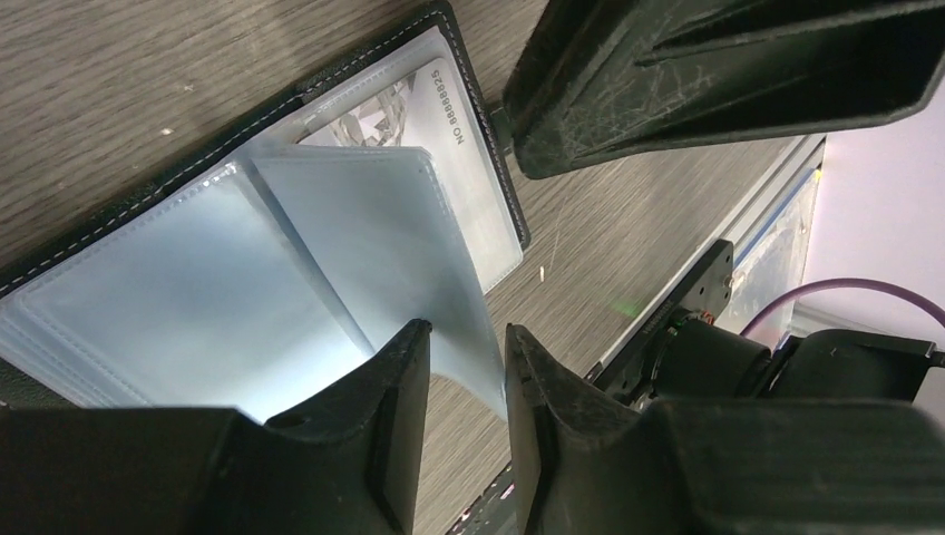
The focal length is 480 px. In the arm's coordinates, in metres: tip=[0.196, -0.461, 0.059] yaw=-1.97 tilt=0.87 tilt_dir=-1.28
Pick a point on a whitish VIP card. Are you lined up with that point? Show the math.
Whitish VIP card: at (415, 116)
Going straight down, the gripper lands at: (392, 290)
Error right in the picture: about 0.003 m
Error up in the picture: about 0.061 m
Picture right, in the arm's axes = (cos(yaw), sin(yaw)) = (cos(-1.97), sin(-1.97)) = (-0.389, -0.921)
Picture up, in the arm's axes = (-sin(yaw), cos(yaw)) = (0.921, -0.389)
Move = error right * picture right + error up * picture up = 0.003 * (-0.389, -0.921) + 0.061 * (0.921, -0.389) = (0.055, -0.026) m
Target = tip + move = (0.196, -0.461) + (0.055, -0.026) = (0.251, -0.487) m
Length of the move = sqrt(0.055^2 + (-0.026)^2) = 0.061 m
Lined up (within 0.02 m)? 0.061 >= 0.02, so no
